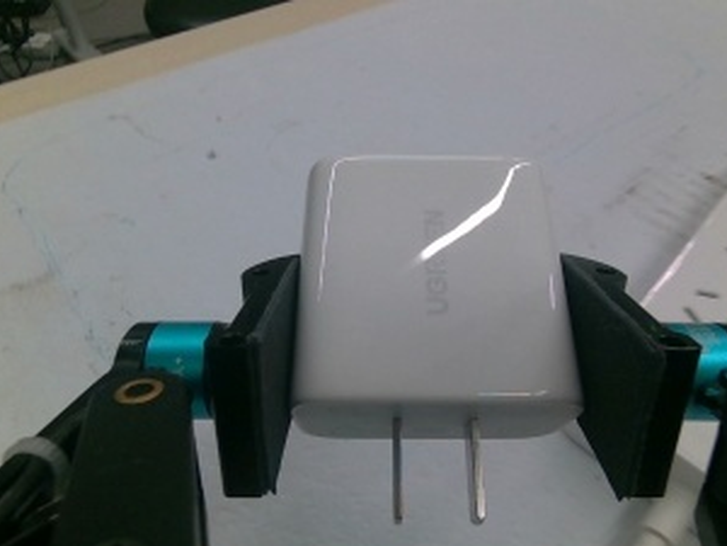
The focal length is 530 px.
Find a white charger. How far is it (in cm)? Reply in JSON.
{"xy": [434, 357], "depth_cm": 8.9}
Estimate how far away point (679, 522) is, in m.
0.152
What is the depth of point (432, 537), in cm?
16.4
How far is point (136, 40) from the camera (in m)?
1.646
